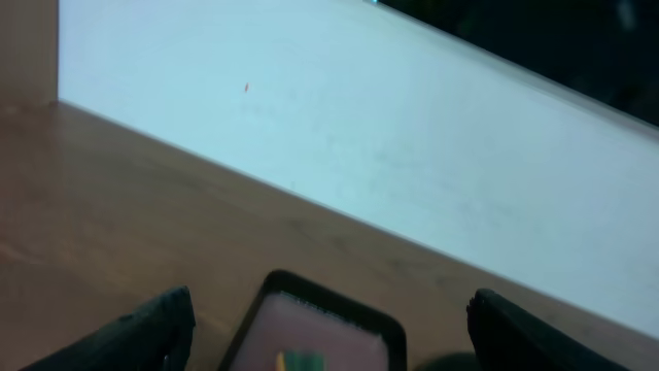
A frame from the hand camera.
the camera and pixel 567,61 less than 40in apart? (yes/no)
Yes
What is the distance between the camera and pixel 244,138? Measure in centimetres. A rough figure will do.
65cm
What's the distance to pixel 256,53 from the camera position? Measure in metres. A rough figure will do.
0.58m
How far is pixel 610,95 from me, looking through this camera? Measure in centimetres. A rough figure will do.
56cm
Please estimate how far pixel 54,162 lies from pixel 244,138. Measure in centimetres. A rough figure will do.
30cm
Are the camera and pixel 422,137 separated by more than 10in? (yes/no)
Yes
